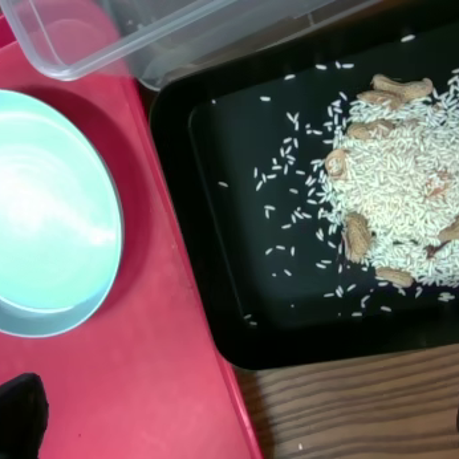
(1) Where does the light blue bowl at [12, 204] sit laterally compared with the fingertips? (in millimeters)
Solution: 187 millimeters left
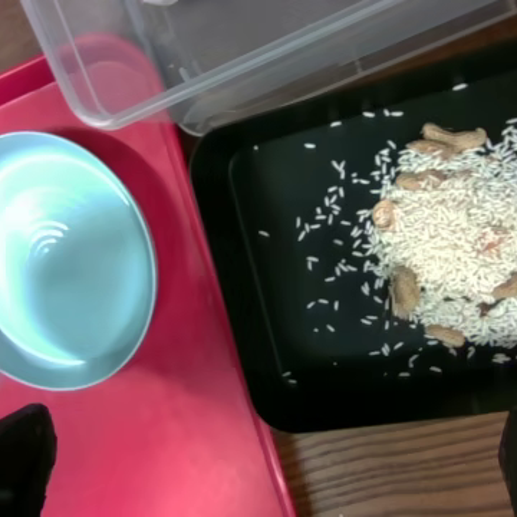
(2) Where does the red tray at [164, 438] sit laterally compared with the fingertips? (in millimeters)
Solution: 86 millimeters left
